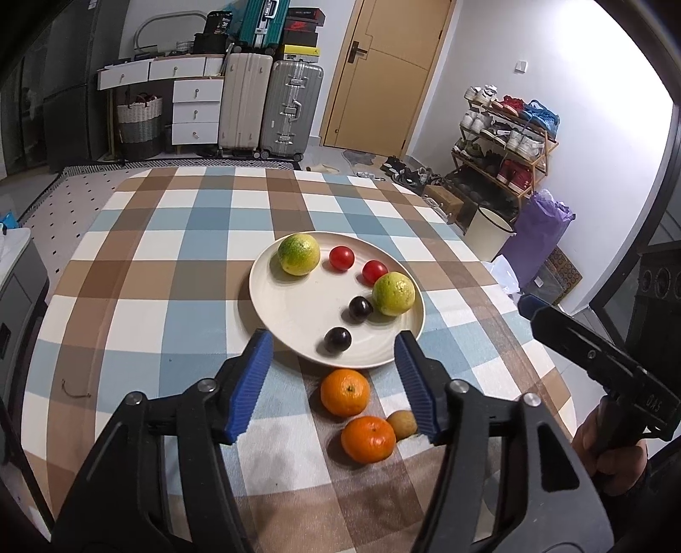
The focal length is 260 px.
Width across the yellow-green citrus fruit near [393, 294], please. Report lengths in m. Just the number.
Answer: 0.047
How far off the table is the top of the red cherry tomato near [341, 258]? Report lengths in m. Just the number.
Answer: 0.030
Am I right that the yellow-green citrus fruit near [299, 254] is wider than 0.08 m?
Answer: no
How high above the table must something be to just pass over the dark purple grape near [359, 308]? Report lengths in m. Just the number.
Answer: 0.026
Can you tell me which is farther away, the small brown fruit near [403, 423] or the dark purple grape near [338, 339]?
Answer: dark purple grape
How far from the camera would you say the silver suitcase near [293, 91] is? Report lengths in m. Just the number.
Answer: 1.435
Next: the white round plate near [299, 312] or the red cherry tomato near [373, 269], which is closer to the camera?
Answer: white round plate
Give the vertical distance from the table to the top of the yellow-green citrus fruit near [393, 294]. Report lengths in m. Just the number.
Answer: 0.051
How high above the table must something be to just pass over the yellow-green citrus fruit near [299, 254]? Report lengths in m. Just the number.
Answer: 0.051
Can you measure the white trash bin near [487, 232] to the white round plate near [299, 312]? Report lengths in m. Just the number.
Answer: 1.265
